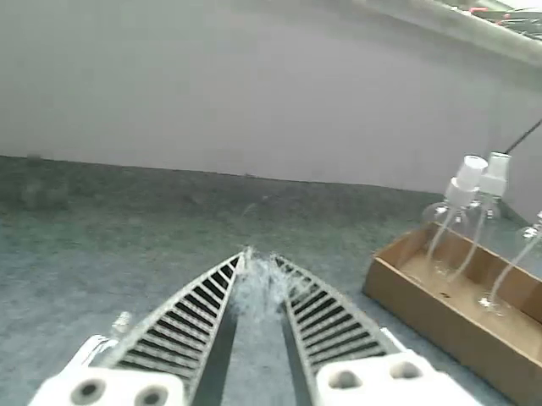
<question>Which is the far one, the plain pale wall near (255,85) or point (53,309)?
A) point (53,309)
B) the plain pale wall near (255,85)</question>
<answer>B) the plain pale wall near (255,85)</answer>
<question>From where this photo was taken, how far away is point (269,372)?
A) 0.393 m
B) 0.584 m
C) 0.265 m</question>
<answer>C) 0.265 m</answer>
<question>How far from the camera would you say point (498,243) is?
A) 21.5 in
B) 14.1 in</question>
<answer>A) 21.5 in</answer>
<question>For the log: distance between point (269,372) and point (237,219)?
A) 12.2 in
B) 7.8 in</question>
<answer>B) 7.8 in</answer>
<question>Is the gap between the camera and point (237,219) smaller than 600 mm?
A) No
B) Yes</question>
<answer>B) Yes</answer>
